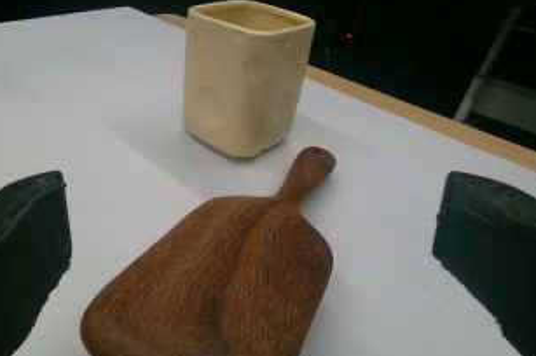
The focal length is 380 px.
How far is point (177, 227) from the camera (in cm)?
20.0
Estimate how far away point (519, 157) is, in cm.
39.8
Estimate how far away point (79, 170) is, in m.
0.290
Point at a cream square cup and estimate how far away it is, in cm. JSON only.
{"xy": [248, 39], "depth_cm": 25.7}
